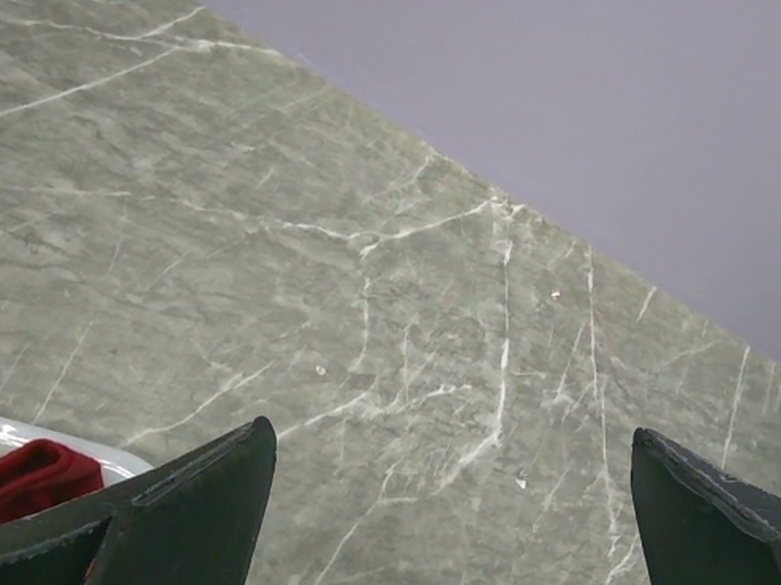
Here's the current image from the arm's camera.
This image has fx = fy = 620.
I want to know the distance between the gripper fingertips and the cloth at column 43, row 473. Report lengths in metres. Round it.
0.16 metres.
